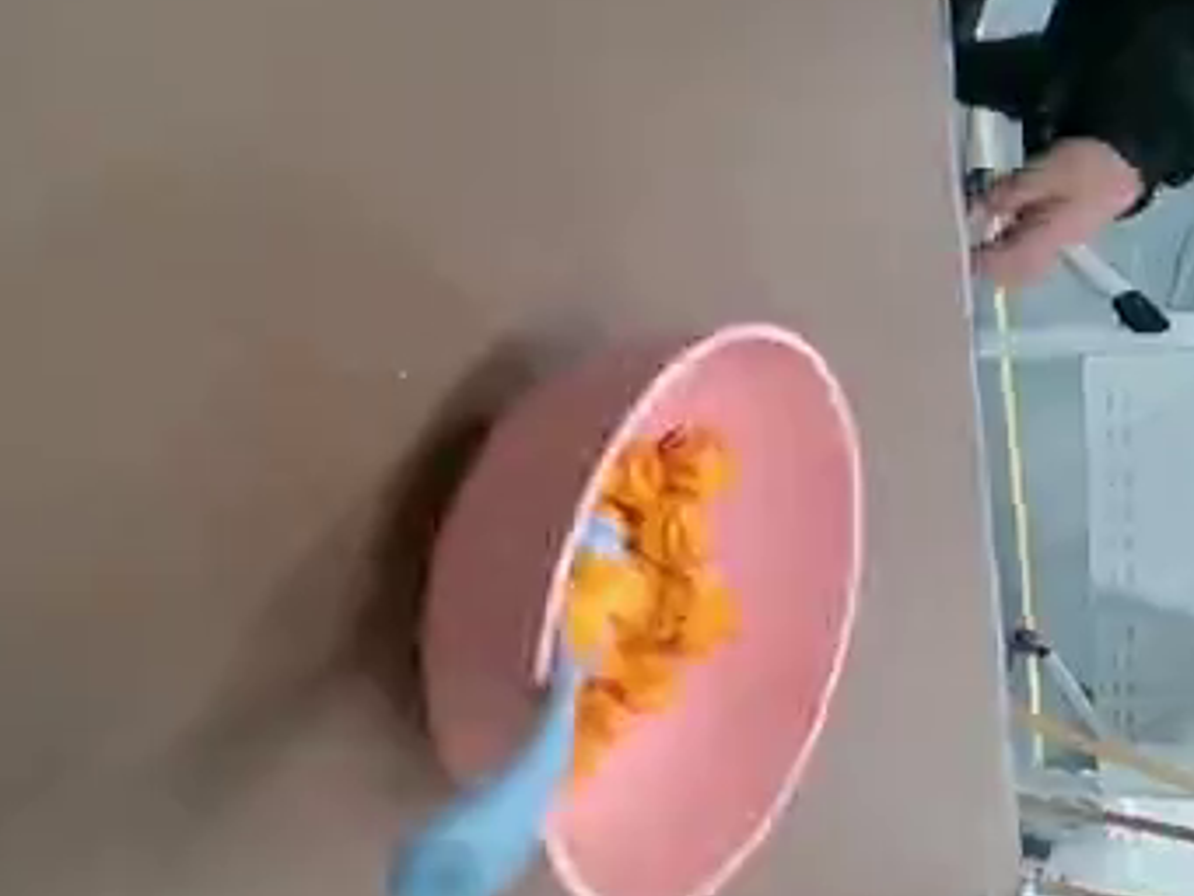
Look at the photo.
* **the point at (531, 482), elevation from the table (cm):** 4
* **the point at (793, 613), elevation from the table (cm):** 5
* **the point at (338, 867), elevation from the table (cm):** 0
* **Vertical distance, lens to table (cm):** 19
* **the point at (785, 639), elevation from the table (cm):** 5
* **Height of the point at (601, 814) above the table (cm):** 3
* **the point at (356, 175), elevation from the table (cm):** 0
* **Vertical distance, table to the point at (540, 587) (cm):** 5
